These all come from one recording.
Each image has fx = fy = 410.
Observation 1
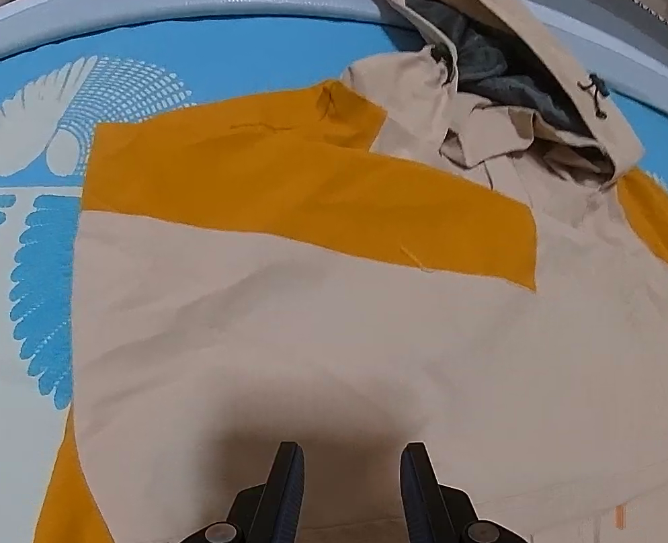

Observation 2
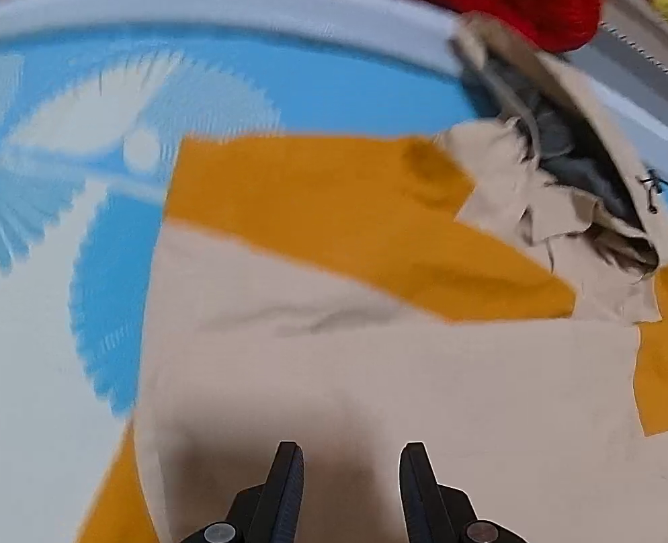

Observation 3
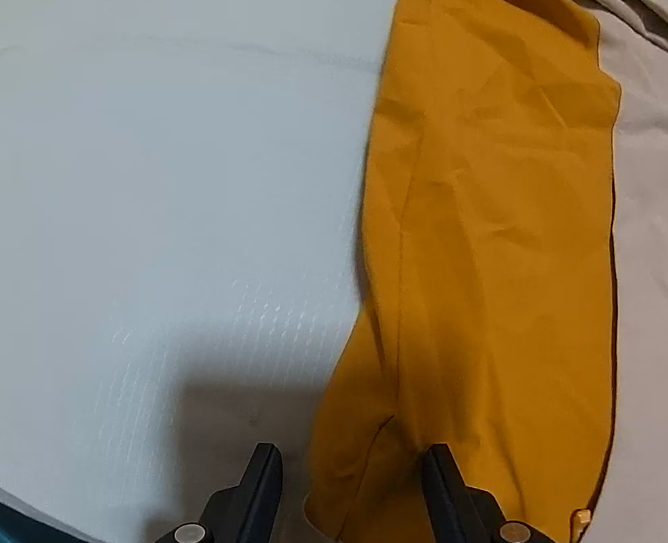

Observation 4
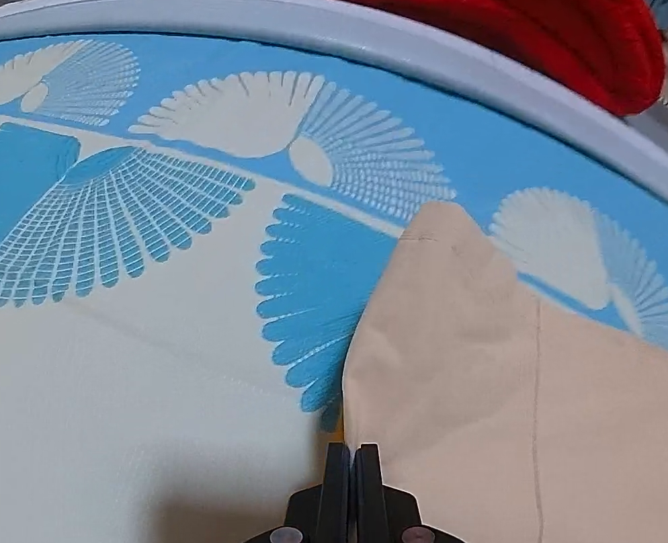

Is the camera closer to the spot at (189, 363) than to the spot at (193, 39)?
yes
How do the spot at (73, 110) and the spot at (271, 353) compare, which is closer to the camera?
The spot at (271, 353) sits closer.
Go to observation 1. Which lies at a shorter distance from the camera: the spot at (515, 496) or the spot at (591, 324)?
The spot at (515, 496) is closer to the camera.
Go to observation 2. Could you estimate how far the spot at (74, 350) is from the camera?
That's 20.9 cm.
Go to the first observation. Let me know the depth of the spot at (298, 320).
20.7 cm, roughly.
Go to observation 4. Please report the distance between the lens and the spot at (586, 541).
Looks like 14.3 cm.
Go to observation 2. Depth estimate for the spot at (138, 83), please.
32.7 cm from the camera.
